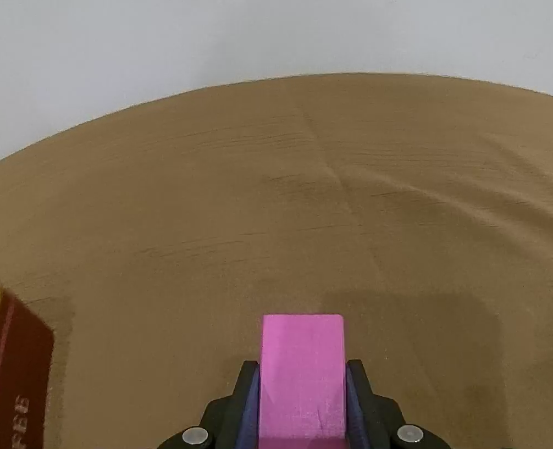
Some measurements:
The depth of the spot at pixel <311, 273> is 19.3 cm.
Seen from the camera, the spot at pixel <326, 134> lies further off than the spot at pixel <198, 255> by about 8.3 cm.
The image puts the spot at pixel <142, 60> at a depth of 33.9 cm.
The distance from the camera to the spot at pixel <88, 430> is 13.5 cm.
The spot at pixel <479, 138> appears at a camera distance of 28.9 cm.
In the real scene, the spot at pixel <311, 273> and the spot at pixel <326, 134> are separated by 14.9 cm, point to point.
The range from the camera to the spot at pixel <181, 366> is 16.0 cm.
